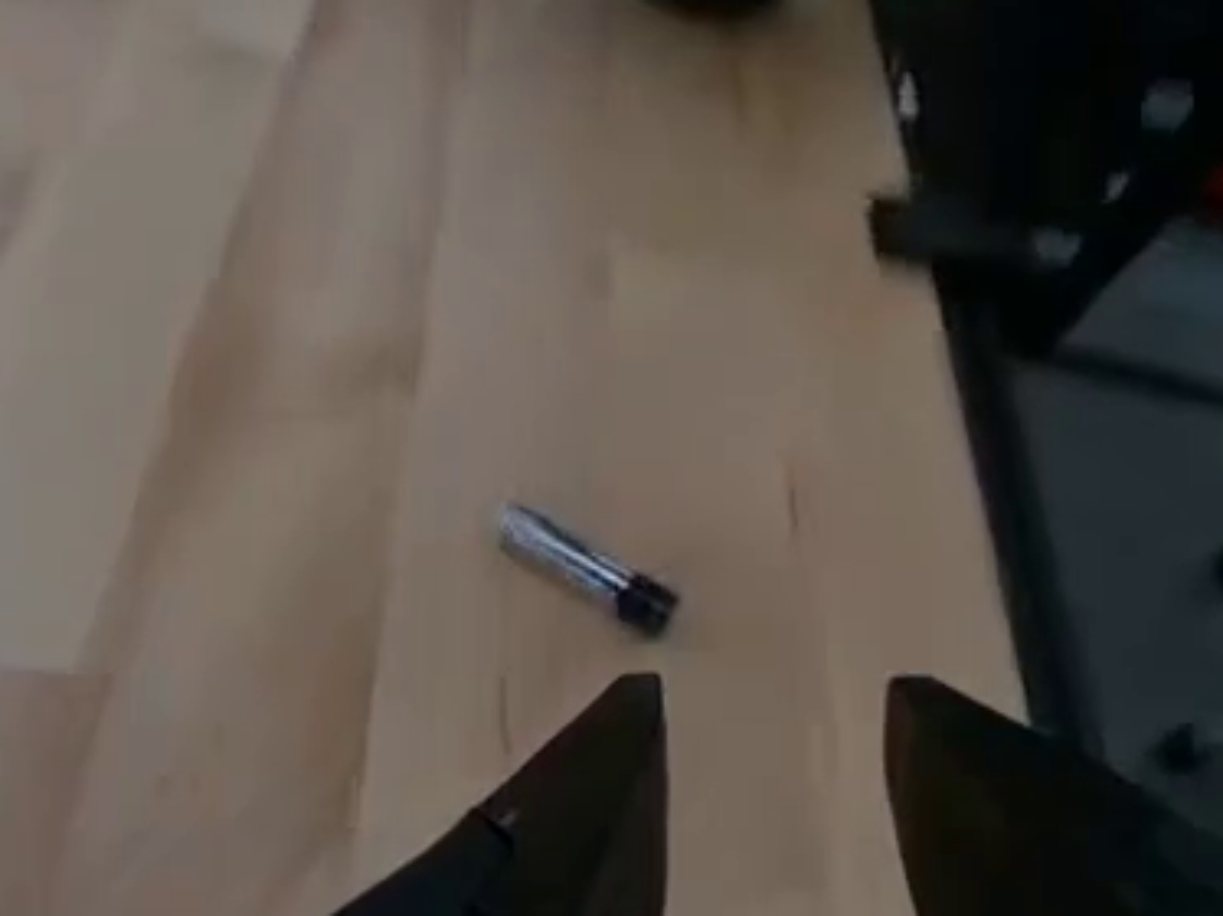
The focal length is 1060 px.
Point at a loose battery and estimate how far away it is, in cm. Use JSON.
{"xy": [583, 567], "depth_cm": 22.9}
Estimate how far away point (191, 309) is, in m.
0.236
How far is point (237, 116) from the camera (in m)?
0.272
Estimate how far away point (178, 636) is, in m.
0.197
